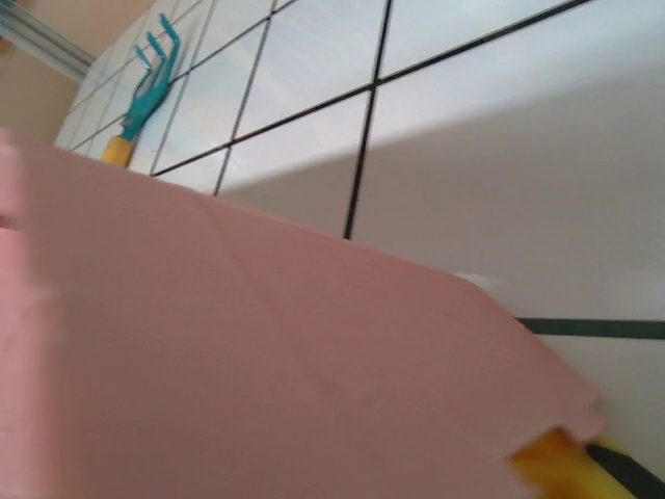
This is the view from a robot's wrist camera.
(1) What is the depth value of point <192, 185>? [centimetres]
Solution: It's 24.9 centimetres away.
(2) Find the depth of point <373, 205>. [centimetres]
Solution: Roughly 14.7 centimetres.
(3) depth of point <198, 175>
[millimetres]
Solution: 249 millimetres.
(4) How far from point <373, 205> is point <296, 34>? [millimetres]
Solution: Somewhere around 143 millimetres.
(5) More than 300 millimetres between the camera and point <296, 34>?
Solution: no
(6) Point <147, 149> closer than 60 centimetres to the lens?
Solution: yes
